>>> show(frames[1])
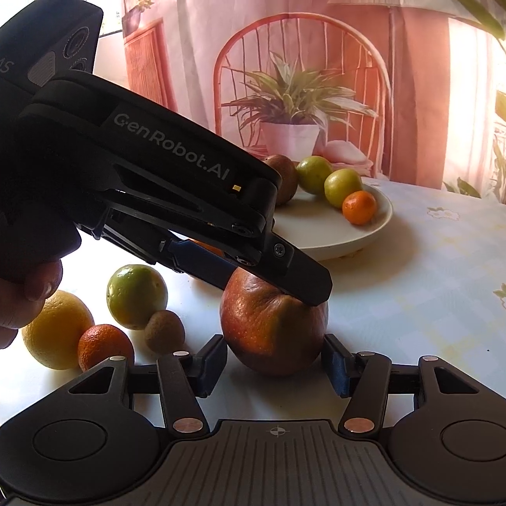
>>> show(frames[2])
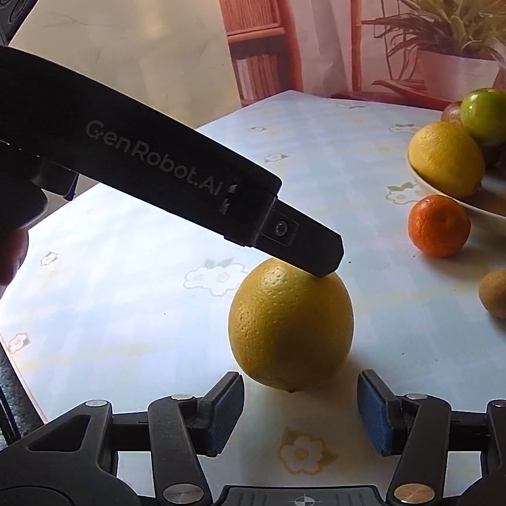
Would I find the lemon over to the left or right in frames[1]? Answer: Left
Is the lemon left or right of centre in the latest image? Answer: Right
